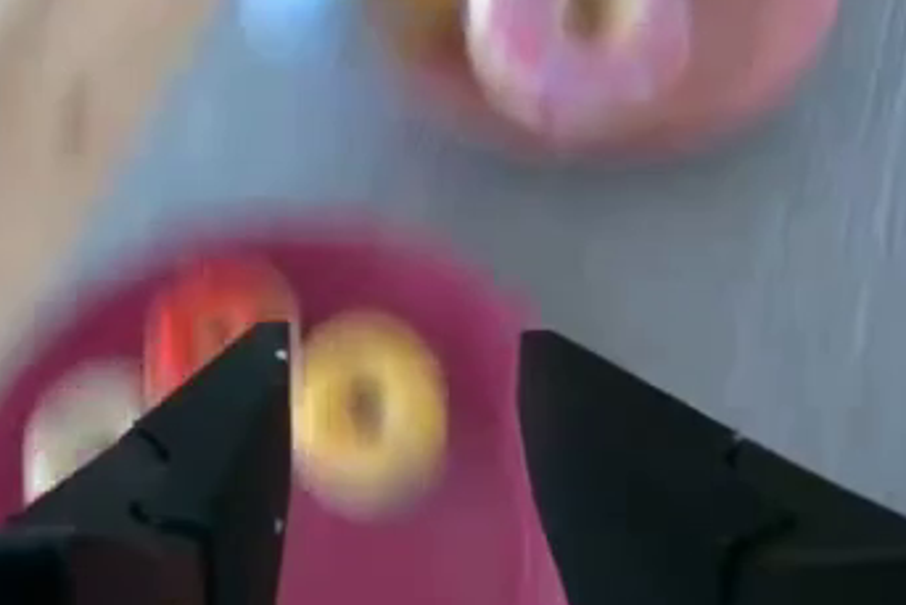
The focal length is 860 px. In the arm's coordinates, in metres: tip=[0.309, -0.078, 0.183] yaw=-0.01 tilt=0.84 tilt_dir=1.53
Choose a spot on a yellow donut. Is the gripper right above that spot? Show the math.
Yellow donut: pixel (368, 379)
Where the gripper would land: (355, 553)
Gap right in the image: about 0.005 m
Gap up in the image: about 0.058 m
Image right, in the arm's axes = (cos(yaw), sin(yaw)) = (cos(-0.01), sin(-0.01)) = (1.000, -0.010)
Image up, in the arm's axes = (-sin(yaw), cos(yaw)) = (0.010, 1.000)
Move = gap right * image right + gap up * image up = 0.005 * (1.000, -0.010) + 0.058 * (0.010, 1.000) = (0.006, 0.058) m
New position = tip + move = (0.309, -0.078) + (0.006, 0.058) = (0.315, -0.020) m
Distance to move = sqrt(0.006^2 + 0.058^2) = 0.058 m
Lined up (within 0.02 m)? 0.058 >= 0.02, so no
